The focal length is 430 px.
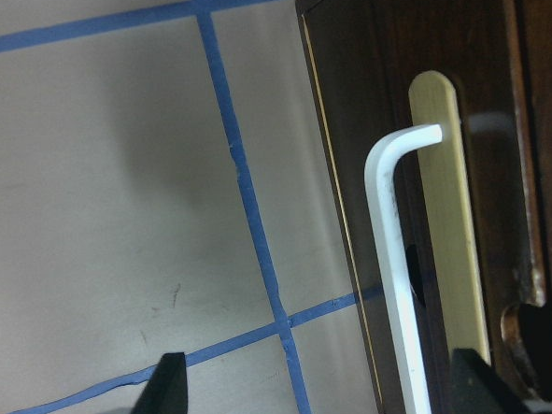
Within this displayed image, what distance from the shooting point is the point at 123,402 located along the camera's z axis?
12.63 inches

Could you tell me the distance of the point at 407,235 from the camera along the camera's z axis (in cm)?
21.4

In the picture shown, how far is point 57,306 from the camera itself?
0.299 metres

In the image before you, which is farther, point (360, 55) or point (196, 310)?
point (196, 310)

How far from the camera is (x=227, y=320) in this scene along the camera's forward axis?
1.082ft

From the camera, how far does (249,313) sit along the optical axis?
0.333 metres

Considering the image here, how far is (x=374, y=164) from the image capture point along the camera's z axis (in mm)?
172

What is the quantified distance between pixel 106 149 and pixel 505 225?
24.2cm

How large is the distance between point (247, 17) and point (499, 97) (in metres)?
0.206

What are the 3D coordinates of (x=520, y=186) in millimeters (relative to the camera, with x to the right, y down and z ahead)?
(80, -7, 141)

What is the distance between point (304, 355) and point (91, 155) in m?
0.221

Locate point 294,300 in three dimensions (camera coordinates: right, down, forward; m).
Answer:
(0.015, 0.073, 0.341)

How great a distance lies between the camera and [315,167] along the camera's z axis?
0.328 m

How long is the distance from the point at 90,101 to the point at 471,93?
233mm

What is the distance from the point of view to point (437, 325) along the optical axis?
0.216 m

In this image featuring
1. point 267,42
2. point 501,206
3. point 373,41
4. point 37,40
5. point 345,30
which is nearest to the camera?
point 501,206

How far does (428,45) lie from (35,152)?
0.244 metres

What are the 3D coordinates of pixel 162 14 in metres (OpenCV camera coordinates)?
(-0.074, -0.127, 0.285)

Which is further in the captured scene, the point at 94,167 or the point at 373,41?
the point at 94,167

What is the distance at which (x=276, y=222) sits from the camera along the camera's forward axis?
0.327 metres

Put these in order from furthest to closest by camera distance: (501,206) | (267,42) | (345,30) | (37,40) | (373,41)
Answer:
(267,42) > (37,40) > (345,30) > (373,41) > (501,206)

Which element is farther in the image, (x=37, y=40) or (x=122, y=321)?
(x=122, y=321)

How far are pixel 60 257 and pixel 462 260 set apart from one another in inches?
9.89
